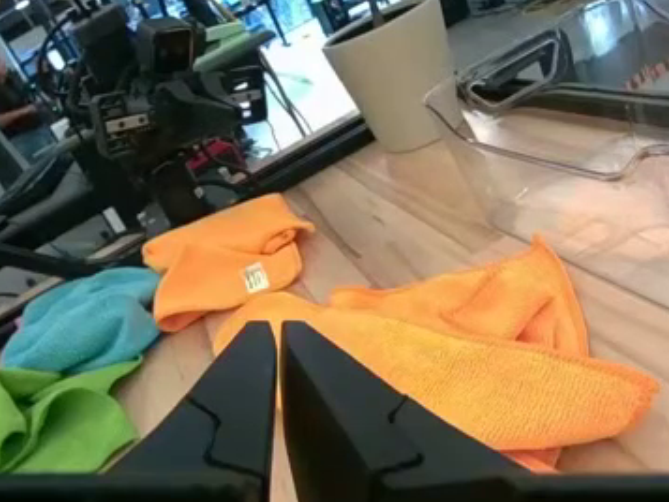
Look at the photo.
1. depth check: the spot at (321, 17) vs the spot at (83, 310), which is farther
the spot at (321, 17)
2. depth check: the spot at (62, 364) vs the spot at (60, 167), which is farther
the spot at (60, 167)
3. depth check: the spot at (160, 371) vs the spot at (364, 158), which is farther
the spot at (364, 158)
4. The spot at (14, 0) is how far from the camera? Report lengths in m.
approx. 3.891 m
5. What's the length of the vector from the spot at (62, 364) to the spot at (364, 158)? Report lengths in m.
approx. 0.431 m
